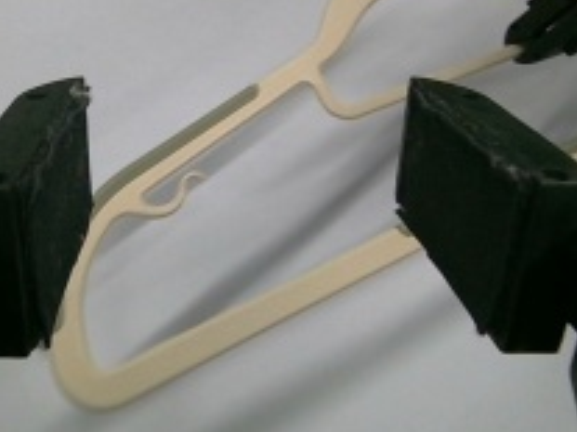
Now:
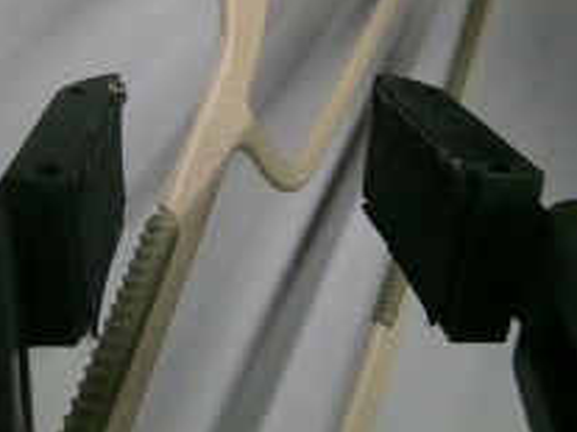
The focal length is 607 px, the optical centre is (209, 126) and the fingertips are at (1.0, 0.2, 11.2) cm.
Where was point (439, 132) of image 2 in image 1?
[487, 138]
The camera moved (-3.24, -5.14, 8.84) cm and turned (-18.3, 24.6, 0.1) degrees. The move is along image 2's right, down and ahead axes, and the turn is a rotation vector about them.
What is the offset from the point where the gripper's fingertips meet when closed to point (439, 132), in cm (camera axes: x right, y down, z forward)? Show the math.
Same point in image 1: (487, 138)
Lens distortion: small
Corrected for the turn = (487, 138) rotated by (18.3, -24.6, -0.1) degrees = (212, -56)
Parallax in x = 212 - 439 = -227 px
Pixels from centre = 212 - 209 = 3 px
Depth = (focal length × move right - pixels from centre × move ahead) / parallax = (607 × (-3.24) - 3 × 8.84) / (-227) = (-1966.68 - 26.52) / (-227) = -1993.2 / (-227) = 8.8 cm
Right of the camera = (x - centre x) × depth / focal length = (439 - 209) × 8.8 / 607 = 3.3 cm
Down from the camera = (y - centre y) × depth / focal length = (132 - 126) × 8.8 / 607 = 0.1 cm
From the fingertips = (right, down, depth) - fingertips = (3.3, 0.1, 8.8) - (1.0, 0.2, 11.2) = (2.3, -0.1, -2.4) cm
Is that point where the fingertips would close? maybe
